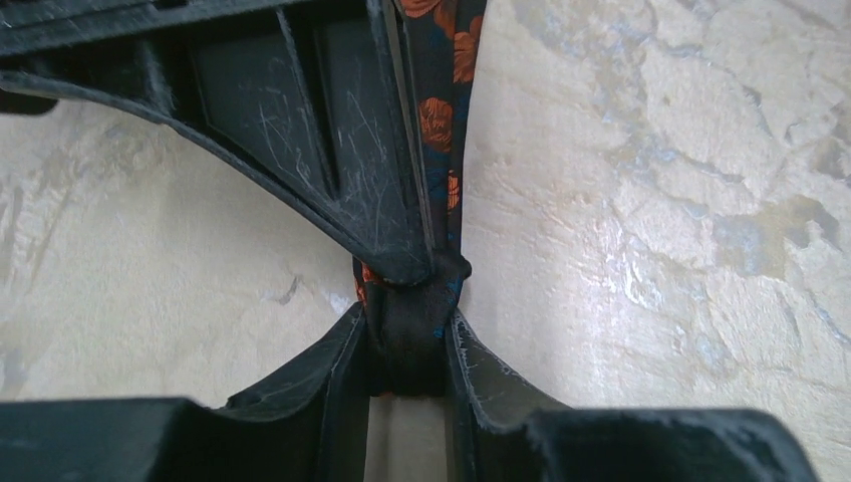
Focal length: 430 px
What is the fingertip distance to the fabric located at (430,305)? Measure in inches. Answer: around 0.7in
